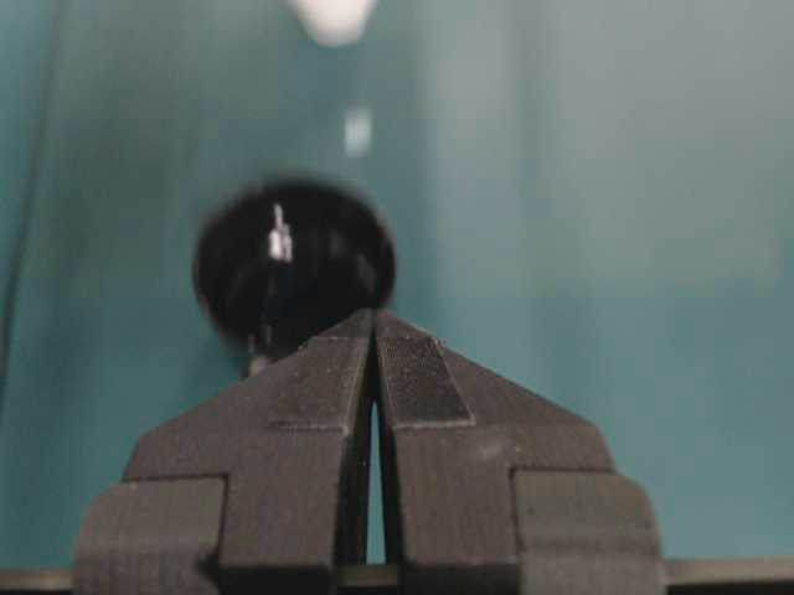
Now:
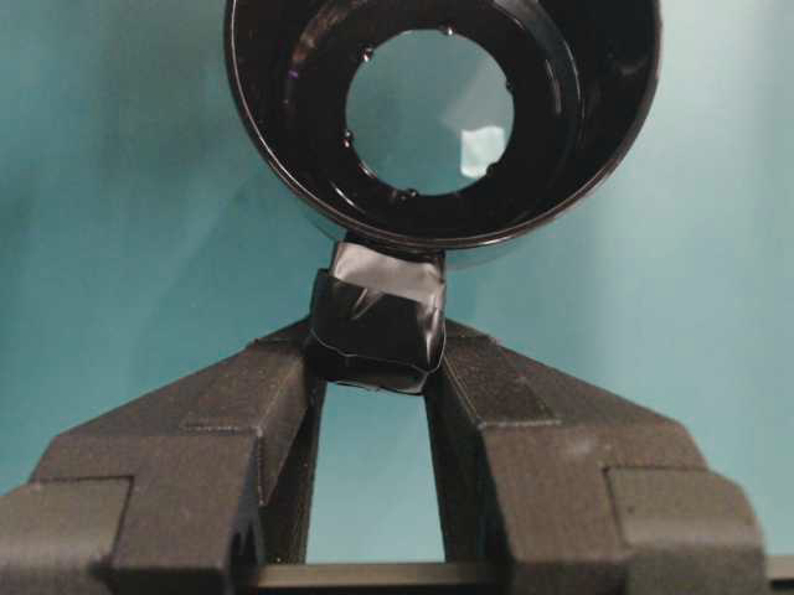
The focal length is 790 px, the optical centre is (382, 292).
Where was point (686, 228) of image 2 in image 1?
[483, 158]
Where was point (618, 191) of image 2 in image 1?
[442, 143]
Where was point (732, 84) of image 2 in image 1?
[501, 83]
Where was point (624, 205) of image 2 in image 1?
[446, 150]
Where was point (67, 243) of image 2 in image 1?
[128, 199]
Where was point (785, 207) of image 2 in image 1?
[539, 142]
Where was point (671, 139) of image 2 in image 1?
[470, 114]
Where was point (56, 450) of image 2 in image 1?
on the gripper
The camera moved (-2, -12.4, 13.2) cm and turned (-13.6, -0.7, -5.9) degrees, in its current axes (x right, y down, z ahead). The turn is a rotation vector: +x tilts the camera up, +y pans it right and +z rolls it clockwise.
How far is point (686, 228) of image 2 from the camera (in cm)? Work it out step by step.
Same point in image 1: (483, 158)
Lens distortion: small
Without the rotation = (483, 158) rotated by (13.6, 0.7, 5.9) degrees = (525, -34)
Shift in y = -34 - 228 = -262 px
Pixels from centre = -34 - 292 = -326 px
Depth = (focal length × move down - pixels from centre × move ahead) / shift = (790 × (-12.4) - (-326) × 13.2) / (-262) = (-9796 - (-4303.2)) / (-262) = -5492.8 / (-262) = 21.0 cm
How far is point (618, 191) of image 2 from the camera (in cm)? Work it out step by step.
Same point in image 1: (442, 143)
Lens distortion: small
Without the rotation = (442, 143) rotated by (13.6, 0.7, 5.9) degrees = (483, -56)
Shift in y = -56 - 191 = -247 px
Pixels from centre = -56 - 292 = -348 px
Depth = (focal length × move down - pixels from centre × move ahead) / shift = (790 × (-12.4) - (-348) × 13.2) / (-247) = (-9796 - (-4593.6)) / (-247) = -5202.4 / (-247) = 21.1 cm
